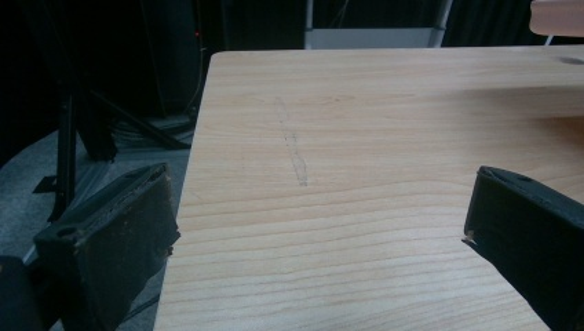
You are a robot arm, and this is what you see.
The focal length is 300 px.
Relative to the camera, the point at x=35, y=218 sits at a depth of 892 mm.
The camera sees the point at x=510, y=163 at a depth of 253 mm.
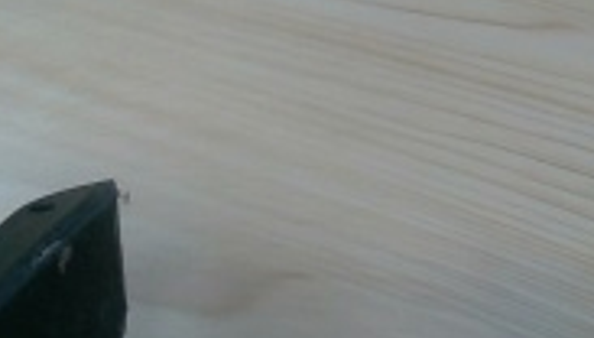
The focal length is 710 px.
Relative to the camera, the point at x=585, y=238 sits at a depth of 141 mm.
The camera sees the point at x=413, y=102 at a depth of 156 mm.
